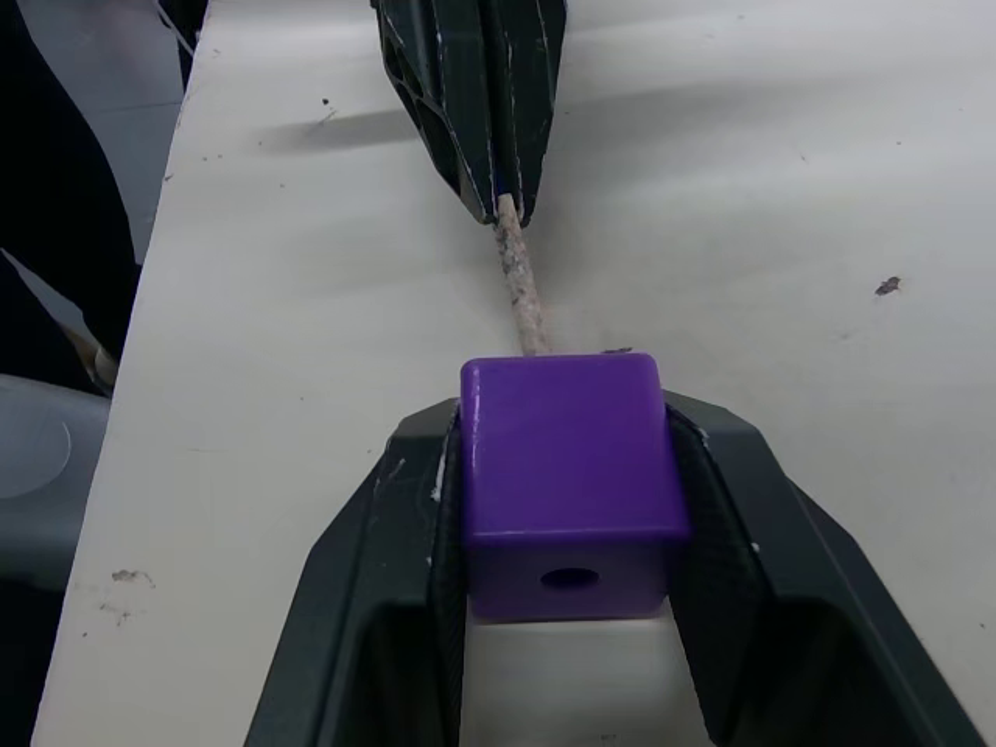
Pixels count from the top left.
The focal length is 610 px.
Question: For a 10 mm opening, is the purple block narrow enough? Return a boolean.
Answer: false

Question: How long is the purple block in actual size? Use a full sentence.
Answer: From one end to the other, the purple block is roughly 38 mm.

